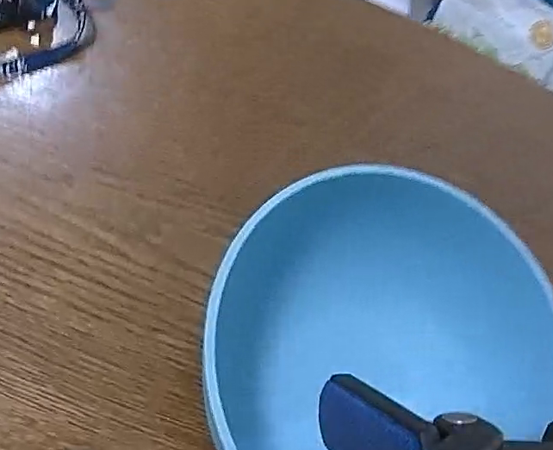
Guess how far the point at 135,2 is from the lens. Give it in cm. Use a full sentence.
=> The distance from the camera to the point at 135,2 is 36 cm.
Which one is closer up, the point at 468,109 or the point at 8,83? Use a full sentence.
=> For the point at 468,109 versus the point at 8,83, closer to the camera is the point at 8,83.
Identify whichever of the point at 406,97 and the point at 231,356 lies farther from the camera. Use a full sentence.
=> Of the point at 406,97 and the point at 231,356, the one farther from the camera is the point at 406,97.
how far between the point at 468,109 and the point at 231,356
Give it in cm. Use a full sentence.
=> The vector from the point at 468,109 to the point at 231,356 has a length of 25 cm.
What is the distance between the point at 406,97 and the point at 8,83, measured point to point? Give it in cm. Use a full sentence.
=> The 3D distance between the point at 406,97 and the point at 8,83 comes to 23 cm.
